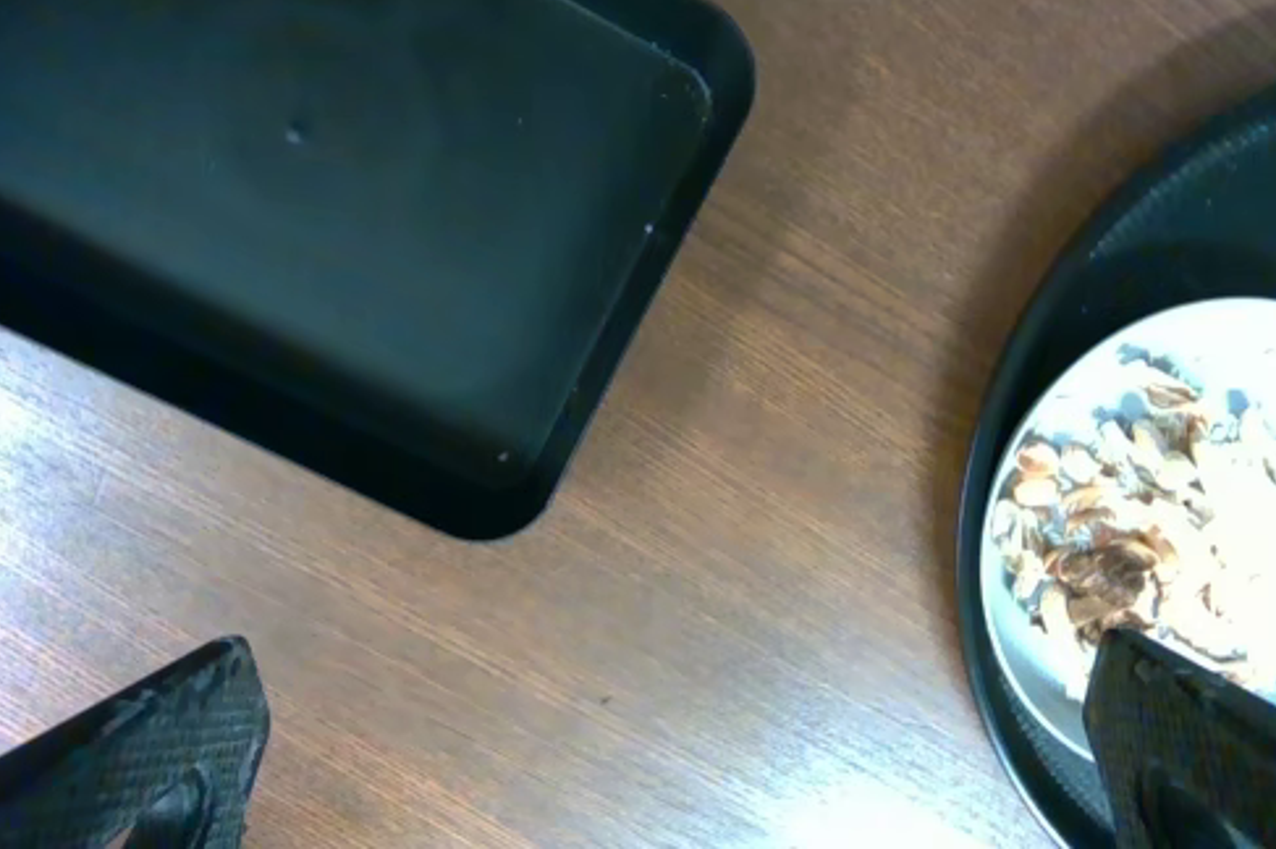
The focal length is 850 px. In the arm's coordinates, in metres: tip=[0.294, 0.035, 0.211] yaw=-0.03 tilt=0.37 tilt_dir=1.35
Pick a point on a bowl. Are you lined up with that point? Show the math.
Bowl: pixel (1272, 355)
Spot straight below the gripper: (636, 414)
Offset right in the image ≈ 0.242 m
Offset up in the image ≈ 0.024 m
Image right, in the arm's axes = (cos(yaw), sin(yaw)) = (cos(-0.03), sin(-0.03)) = (1.000, -0.030)
Image up, in the arm's axes = (-sin(yaw), cos(yaw)) = (0.030, 1.000)
Move = offset right * image right + offset up * image up = 0.242 * (1.000, -0.030) + 0.024 * (0.030, 1.000) = (0.243, 0.017) m
Target = tip + move = (0.294, 0.035) + (0.243, 0.017) = (0.537, 0.052) m
Length of the move = sqrt(0.243^2 + 0.017^2) = 0.244 m
Lined up (within 0.02 m)? 0.244 >= 0.02, so no
